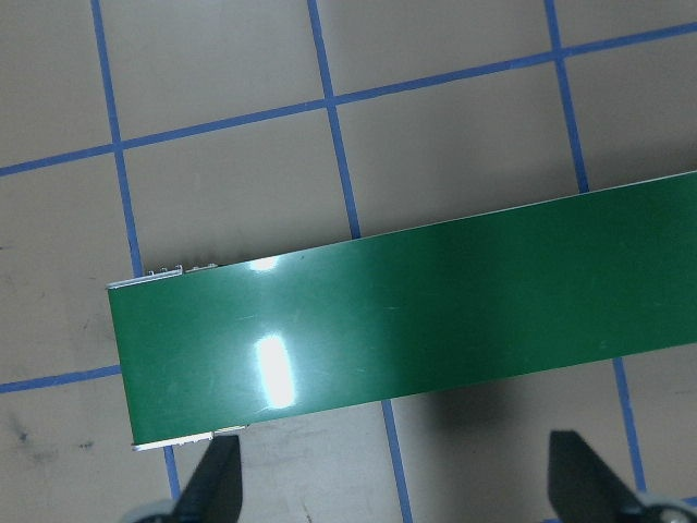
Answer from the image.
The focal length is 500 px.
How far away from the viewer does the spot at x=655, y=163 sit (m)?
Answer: 0.518
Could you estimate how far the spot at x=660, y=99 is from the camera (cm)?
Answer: 51.9
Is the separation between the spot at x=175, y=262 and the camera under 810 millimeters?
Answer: Yes.
